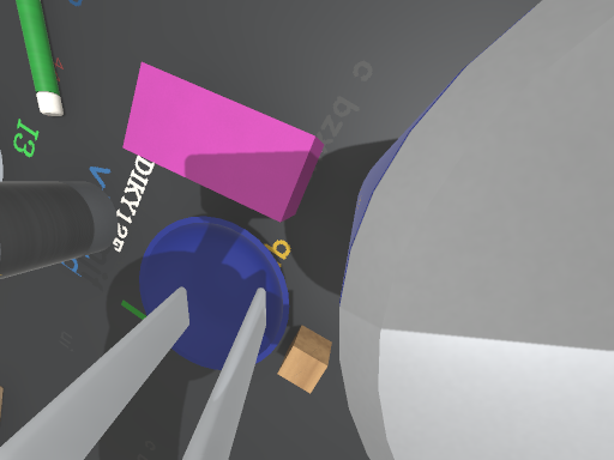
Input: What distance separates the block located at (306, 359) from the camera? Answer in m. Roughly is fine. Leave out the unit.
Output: 0.13
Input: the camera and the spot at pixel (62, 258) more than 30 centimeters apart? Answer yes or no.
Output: No
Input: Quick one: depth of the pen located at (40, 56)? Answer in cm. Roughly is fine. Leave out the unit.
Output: 14
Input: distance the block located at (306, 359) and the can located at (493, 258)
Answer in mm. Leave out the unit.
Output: 127
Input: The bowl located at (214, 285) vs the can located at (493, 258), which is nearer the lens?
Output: can
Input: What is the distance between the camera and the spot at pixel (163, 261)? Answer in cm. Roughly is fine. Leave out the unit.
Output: 14
